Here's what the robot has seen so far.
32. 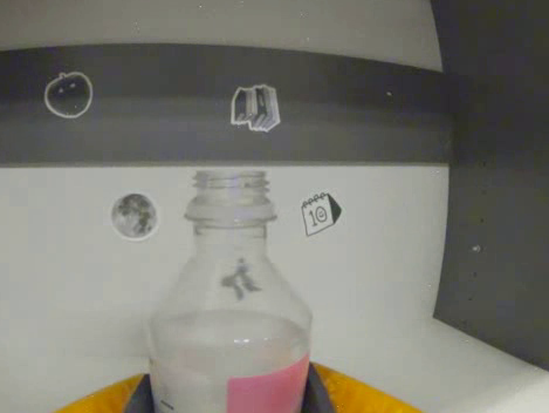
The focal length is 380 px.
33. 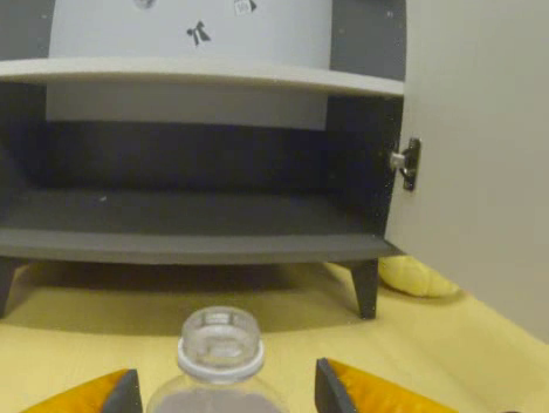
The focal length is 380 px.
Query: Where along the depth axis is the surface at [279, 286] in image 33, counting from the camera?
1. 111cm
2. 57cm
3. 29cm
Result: 2.
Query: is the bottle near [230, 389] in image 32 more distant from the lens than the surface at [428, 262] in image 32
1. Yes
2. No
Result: 2.
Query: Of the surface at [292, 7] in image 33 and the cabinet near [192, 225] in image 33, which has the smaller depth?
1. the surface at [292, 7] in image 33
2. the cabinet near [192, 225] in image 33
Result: 2.
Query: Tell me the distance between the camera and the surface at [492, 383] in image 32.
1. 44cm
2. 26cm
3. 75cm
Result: 2.
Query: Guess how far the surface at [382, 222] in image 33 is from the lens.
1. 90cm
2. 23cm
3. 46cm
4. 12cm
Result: 3.
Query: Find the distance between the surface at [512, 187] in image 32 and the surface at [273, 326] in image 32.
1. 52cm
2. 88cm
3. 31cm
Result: 3.
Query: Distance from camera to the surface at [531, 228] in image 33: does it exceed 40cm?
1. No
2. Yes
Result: 1.
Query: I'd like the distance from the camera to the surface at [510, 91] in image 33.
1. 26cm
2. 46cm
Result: 1.
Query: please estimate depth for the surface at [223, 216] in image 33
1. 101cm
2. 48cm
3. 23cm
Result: 2.
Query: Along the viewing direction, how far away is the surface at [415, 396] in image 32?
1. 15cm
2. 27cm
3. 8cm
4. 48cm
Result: 2.
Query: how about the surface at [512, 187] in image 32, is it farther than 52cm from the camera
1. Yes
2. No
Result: 2.
